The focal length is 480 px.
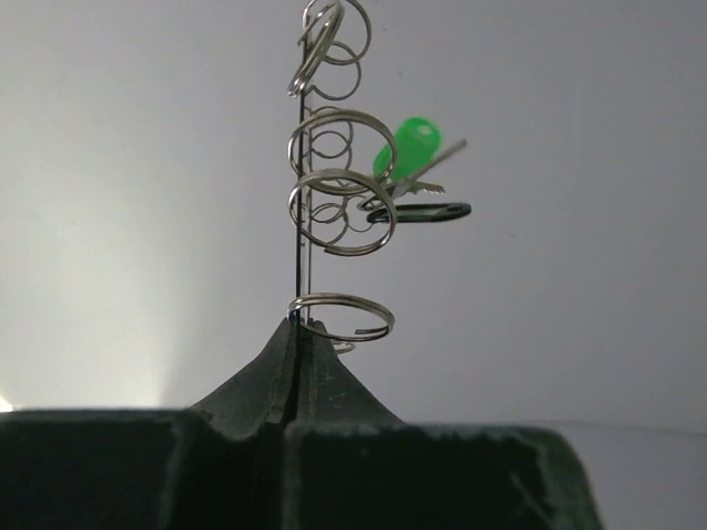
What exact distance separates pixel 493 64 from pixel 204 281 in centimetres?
37.0

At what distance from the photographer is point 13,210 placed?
524 millimetres

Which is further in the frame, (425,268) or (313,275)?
(313,275)

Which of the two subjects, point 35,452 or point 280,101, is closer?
point 35,452

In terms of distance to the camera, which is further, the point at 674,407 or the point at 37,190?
the point at 674,407

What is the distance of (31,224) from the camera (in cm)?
53.4

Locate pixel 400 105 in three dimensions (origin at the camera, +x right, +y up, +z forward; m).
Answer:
(0.039, 0.136, 0.410)

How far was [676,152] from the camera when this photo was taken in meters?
0.39

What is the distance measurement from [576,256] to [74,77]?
1.632ft

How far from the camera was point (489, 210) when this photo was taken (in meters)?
0.46

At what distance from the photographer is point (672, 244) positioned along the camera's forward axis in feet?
1.44

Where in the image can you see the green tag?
(408, 144)

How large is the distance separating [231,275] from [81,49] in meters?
0.26

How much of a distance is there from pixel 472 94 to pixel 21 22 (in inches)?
15.43

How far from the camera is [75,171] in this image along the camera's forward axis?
1.571ft

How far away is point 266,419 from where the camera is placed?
0.07 m

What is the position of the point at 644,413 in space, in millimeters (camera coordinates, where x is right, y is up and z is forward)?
(349, -179, 588)

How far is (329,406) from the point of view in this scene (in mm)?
78
